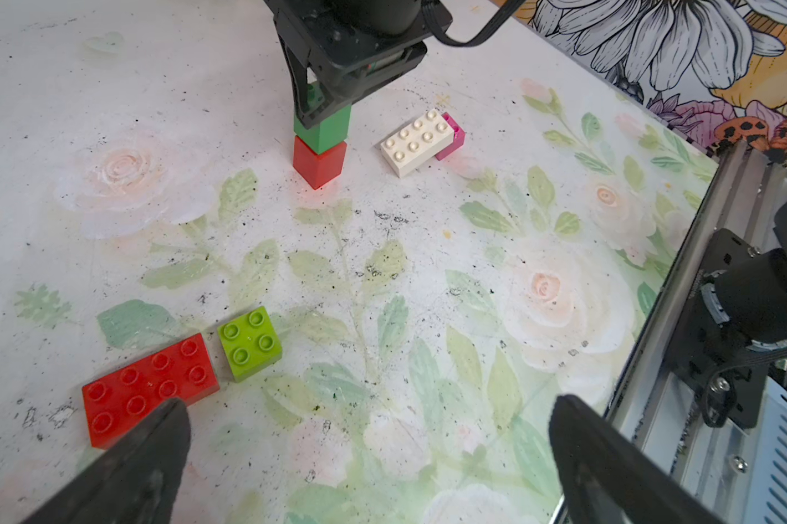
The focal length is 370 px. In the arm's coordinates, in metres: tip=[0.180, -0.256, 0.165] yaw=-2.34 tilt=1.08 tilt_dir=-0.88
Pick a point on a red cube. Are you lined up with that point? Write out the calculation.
Red cube: at (317, 168)
Going straight down, the gripper lands at: (323, 454)
Gap right in the image ≈ -0.022 m
Gap up in the image ≈ 0.186 m
Image right, in the arm's axes = (cos(yaw), sin(yaw)) = (cos(-2.34), sin(-2.34)) = (-0.696, -0.718)
Image up, in the arm's axes = (-sin(yaw), cos(yaw)) = (0.718, -0.696)
Move = gap right × image right + gap up × image up = -0.022 × (-0.696, -0.718) + 0.186 × (0.718, -0.696) = (0.149, -0.114) m
Target = tip + move = (0.180, -0.256) + (0.149, -0.114) = (0.329, -0.370) m
Length of the move = √(0.149² + (-0.114)²) = 0.188 m
Lined up (within 0.02 m)? 0.188 ≥ 0.02, so no
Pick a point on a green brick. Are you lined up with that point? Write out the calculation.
Green brick: at (248, 334)
Going straight down, the gripper lands at: (323, 454)
Gap right in the image ≈ -0.053 m
Gap up in the image ≈ 0.060 m
Image right, in the arm's axes = (cos(yaw), sin(yaw)) = (cos(-2.34), sin(-2.34)) = (-0.696, -0.718)
Image up, in the arm's axes = (-sin(yaw), cos(yaw)) = (0.718, -0.696)
Move = gap right × image right + gap up × image up = -0.053 × (-0.696, -0.718) + 0.060 × (0.718, -0.696) = (0.080, -0.004) m
Target = tip + move = (0.180, -0.256) + (0.080, -0.004) = (0.260, -0.260) m
Length of the move = √(0.080² + (-0.004)²) = 0.080 m
Lined up (within 0.02 m)? 0.080 ≥ 0.02, so no
